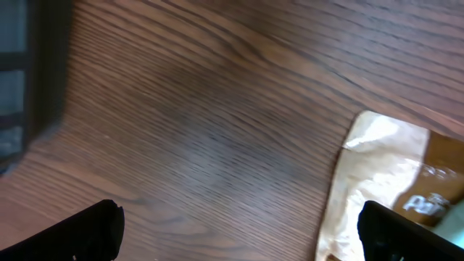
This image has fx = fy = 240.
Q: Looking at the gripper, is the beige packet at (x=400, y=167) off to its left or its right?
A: Right.
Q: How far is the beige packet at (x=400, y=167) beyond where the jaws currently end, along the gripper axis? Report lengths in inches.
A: 2.1 inches.
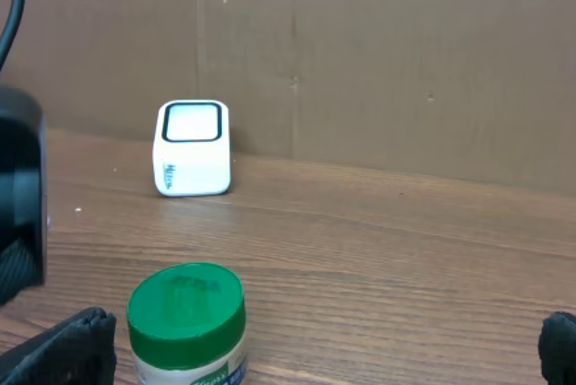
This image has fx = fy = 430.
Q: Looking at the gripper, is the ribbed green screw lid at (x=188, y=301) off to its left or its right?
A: Left.
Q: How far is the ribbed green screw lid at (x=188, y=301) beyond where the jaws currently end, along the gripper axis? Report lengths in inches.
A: 4.8 inches.
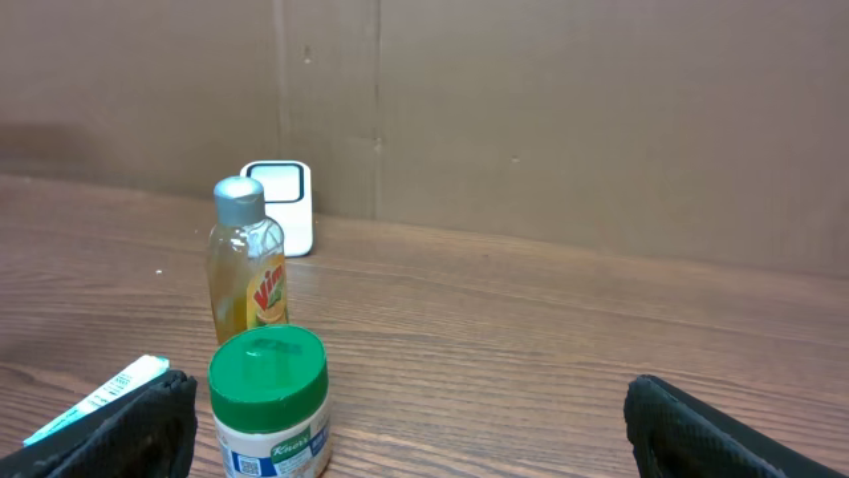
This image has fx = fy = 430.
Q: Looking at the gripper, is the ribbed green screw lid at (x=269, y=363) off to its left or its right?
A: Left.
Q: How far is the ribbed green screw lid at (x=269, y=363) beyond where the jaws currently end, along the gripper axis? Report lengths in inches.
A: 4.8 inches.
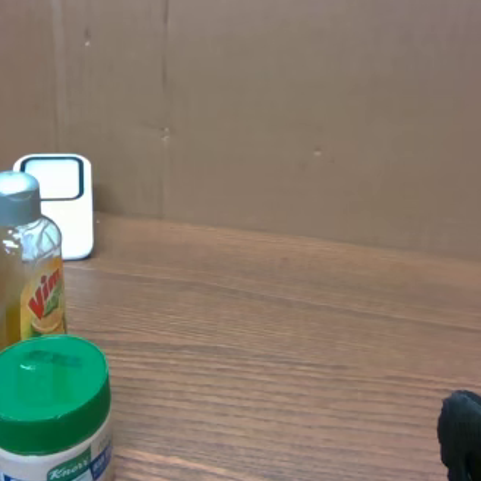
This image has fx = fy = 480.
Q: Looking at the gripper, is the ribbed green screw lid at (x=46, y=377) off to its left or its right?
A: Left.
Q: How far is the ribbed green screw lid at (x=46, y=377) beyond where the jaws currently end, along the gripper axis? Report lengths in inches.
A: 4.8 inches.
